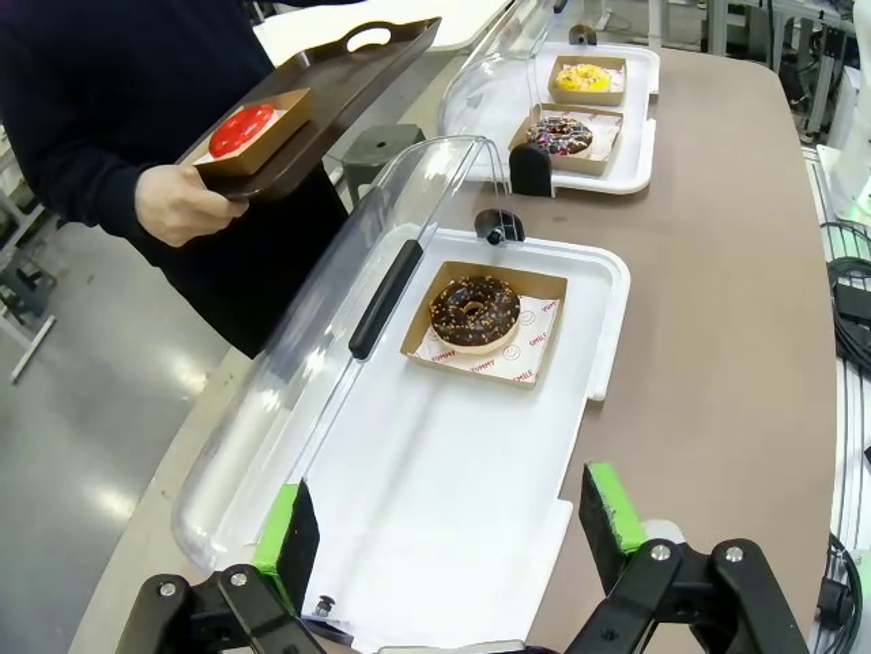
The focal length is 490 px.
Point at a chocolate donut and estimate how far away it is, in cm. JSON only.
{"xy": [472, 314], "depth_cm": 49.0}
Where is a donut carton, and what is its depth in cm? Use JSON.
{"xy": [519, 361], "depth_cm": 48.1}
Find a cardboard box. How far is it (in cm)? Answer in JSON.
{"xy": [534, 285], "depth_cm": 51.4}
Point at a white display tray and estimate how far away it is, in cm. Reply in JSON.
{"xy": [433, 469], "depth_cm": 43.9}
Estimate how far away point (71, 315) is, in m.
2.340
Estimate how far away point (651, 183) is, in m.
0.598
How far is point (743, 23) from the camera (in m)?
1.957
